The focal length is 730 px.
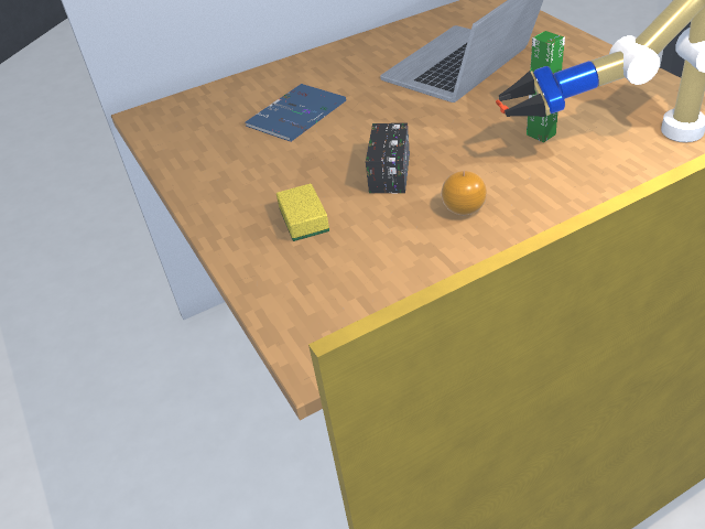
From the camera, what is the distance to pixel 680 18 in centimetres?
119.4

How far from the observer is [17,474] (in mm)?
1789

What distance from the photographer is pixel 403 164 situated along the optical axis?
131.0cm

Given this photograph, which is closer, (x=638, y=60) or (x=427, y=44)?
(x=638, y=60)

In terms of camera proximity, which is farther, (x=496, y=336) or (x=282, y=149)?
(x=282, y=149)

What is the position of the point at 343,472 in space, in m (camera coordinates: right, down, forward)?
(-0.011, 0.238, 0.837)

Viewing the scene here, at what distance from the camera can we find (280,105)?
5.298ft

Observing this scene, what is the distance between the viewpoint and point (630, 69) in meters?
1.206

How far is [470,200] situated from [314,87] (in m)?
0.592

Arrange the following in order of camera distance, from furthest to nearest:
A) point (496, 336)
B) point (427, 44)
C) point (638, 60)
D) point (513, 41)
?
point (427, 44)
point (513, 41)
point (638, 60)
point (496, 336)

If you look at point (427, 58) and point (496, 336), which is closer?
point (496, 336)

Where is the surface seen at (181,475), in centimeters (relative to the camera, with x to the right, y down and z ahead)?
(-40.2, 49.5, 173.3)

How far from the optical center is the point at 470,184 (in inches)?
48.45

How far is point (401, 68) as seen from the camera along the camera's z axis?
1681 mm

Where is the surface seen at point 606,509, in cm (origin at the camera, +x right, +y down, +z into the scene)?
(48.0, 46.4, 136.1)

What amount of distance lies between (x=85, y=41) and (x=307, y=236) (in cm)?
70.4

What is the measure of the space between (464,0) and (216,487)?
1397 mm

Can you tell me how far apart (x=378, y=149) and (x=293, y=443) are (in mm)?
795

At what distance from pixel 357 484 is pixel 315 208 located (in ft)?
1.795

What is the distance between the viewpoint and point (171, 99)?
5.594 ft

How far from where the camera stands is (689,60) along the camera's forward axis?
1279 mm

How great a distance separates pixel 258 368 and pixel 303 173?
711 millimetres

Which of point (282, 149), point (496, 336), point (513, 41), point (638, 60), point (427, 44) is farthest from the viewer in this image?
point (427, 44)
